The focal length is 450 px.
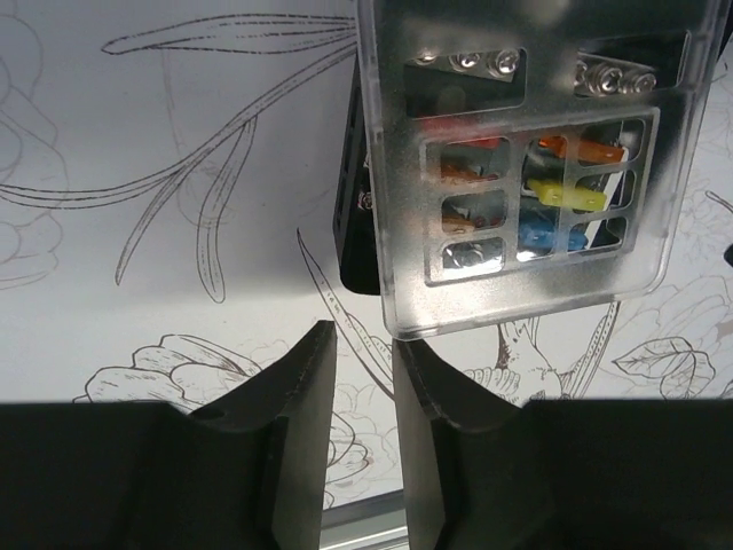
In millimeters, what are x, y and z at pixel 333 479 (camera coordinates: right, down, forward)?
(-16, 101, 222)

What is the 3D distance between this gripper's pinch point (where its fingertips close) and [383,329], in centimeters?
3.2

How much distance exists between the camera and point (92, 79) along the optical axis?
0.394 feet

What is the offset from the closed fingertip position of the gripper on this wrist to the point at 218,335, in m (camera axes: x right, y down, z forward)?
(-0.050, 0.004, 0.019)

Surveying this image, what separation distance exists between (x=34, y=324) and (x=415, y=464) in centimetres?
14.3

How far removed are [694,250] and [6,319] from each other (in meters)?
0.26

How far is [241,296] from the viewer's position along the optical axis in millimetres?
161

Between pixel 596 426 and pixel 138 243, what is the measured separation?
0.15 metres

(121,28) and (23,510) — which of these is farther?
(121,28)

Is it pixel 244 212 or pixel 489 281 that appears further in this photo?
pixel 244 212

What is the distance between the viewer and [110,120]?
126mm

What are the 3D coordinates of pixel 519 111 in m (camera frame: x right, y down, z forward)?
(0.034, -0.037, 0.101)

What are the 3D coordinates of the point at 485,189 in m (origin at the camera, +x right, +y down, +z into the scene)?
(0.028, -0.021, 0.108)

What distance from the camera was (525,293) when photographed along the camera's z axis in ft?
0.40

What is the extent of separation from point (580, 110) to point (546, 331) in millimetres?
112

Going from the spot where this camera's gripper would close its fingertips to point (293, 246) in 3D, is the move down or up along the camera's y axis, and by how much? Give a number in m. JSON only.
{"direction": "up", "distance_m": 0.028}

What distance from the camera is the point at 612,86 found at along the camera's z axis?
10.2 centimetres

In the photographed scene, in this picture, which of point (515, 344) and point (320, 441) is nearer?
point (320, 441)

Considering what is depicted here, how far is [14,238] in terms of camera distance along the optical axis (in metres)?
0.14

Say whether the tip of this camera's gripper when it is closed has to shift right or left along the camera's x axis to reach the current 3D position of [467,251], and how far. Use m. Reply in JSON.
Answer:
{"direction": "right", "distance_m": 0.032}

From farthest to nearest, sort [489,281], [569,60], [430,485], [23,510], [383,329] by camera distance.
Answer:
[383,329] > [489,281] > [569,60] > [430,485] > [23,510]

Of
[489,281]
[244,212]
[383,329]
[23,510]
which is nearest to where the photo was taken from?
[23,510]

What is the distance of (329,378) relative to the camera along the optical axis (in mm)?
140

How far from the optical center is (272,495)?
62mm

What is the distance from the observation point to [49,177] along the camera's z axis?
0.429 ft

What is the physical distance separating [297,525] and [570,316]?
0.493 ft

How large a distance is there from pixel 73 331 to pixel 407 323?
0.398 ft
